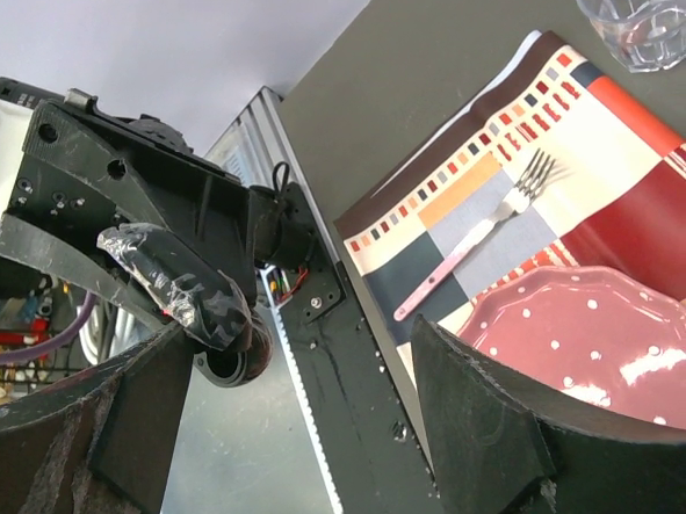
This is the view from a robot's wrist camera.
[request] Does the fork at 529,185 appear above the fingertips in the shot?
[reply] yes
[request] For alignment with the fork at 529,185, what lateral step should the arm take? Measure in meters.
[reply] right by 0.205m
